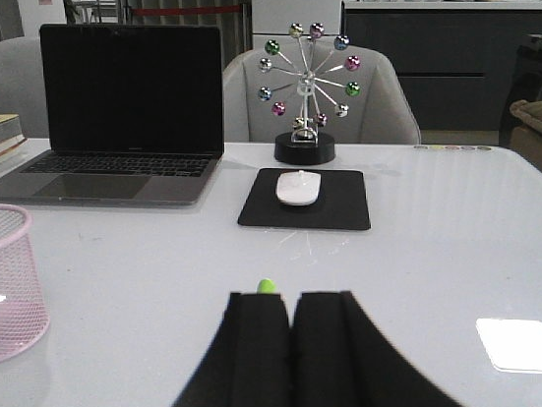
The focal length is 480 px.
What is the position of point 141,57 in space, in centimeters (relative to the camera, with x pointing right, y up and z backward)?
(-21.0, 23.7, -79.3)

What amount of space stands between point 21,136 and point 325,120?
518mm

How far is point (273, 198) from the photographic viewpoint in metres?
0.667

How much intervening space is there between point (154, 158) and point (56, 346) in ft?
1.436

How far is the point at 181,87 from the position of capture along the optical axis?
800 millimetres

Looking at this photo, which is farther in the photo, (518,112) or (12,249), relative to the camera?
(518,112)

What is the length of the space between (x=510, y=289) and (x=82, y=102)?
699mm

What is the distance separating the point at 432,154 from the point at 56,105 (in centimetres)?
64.6

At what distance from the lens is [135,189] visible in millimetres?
676

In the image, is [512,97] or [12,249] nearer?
[12,249]

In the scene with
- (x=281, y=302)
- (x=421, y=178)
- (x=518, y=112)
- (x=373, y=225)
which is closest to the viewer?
(x=281, y=302)

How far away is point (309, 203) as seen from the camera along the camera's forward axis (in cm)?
64.4

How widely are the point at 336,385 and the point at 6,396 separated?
34.5 cm

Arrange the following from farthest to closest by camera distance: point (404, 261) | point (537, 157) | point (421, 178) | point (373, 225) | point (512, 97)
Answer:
point (512, 97), point (537, 157), point (421, 178), point (373, 225), point (404, 261)

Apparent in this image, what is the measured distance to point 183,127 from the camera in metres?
0.817

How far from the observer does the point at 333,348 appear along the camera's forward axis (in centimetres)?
9.6

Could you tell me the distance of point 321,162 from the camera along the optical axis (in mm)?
798

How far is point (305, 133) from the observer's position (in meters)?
0.802

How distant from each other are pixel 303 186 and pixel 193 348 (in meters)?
0.308

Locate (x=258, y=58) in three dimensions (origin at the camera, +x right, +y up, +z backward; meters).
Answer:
(-0.028, 0.316, -1.056)

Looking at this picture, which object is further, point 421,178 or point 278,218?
point 421,178

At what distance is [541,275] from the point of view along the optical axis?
483 millimetres

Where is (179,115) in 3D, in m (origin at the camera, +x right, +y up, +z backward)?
(-0.153, 0.147, -0.813)
